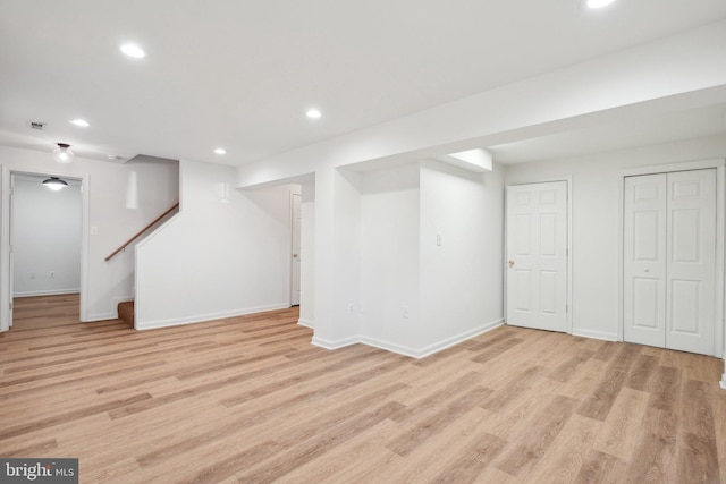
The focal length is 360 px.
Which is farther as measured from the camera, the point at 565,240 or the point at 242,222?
the point at 242,222

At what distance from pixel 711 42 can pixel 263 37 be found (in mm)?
2514

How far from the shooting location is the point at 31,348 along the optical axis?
13.4ft

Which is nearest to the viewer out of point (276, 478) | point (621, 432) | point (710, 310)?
point (276, 478)

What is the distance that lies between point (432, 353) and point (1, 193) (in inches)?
231

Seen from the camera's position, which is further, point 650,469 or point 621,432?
point 621,432

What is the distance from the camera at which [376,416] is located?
255 cm

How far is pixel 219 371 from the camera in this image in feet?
11.3

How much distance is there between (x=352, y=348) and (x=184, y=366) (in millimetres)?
1742

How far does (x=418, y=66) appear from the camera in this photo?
8.24 ft

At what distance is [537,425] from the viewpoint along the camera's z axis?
2438 mm

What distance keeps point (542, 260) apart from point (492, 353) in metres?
1.80

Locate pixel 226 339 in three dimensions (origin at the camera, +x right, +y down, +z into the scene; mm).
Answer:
(-1722, 1229, 4570)

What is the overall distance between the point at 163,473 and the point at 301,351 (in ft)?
7.10

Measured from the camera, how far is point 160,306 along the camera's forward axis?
522 cm

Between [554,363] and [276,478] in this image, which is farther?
[554,363]

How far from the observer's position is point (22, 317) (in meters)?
5.66

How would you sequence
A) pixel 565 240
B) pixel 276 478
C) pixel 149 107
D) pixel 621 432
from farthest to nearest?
pixel 565 240 → pixel 149 107 → pixel 621 432 → pixel 276 478

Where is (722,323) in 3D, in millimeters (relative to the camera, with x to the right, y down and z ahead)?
(3762, 856, 3801)

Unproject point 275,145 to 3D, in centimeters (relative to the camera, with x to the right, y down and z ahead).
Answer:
(-112, -123, 461)

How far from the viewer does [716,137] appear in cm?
392

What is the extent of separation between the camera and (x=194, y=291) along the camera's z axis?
557 cm

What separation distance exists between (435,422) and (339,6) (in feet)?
8.54
